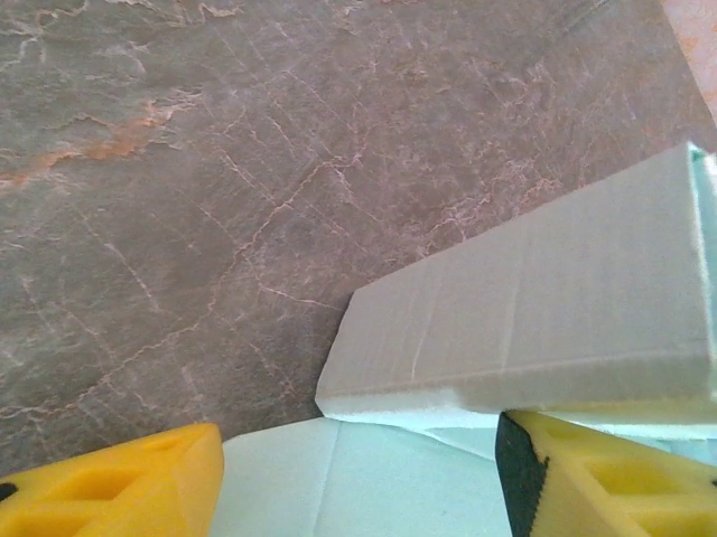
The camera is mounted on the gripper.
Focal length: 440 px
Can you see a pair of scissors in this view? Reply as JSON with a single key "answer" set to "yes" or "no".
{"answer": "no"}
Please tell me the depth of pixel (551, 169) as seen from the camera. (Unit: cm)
25.1 cm
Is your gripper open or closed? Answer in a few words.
It is open.
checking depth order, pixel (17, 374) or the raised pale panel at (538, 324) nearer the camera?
the raised pale panel at (538, 324)
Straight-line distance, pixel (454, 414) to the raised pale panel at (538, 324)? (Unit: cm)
3.0 cm
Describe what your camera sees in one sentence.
A pale cardboard piece with a raised, folded side and a light mint-green surface rests on a grey-brown, veined stone-like surface, with two yellow gripper fingers at the bottom of the view.
